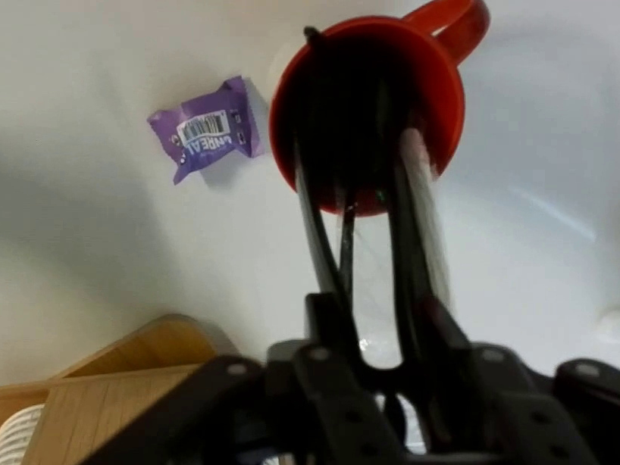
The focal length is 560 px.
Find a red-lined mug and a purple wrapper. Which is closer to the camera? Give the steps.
Red-lined mug: pixel (426, 51), depth ≈ 23.0 cm
Purple wrapper: pixel (207, 127), depth ≈ 32.6 cm
Comparison: 23.0 < 32.6
Closer: red-lined mug
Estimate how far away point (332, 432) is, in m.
0.092
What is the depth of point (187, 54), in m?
0.329
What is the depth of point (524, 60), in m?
0.347
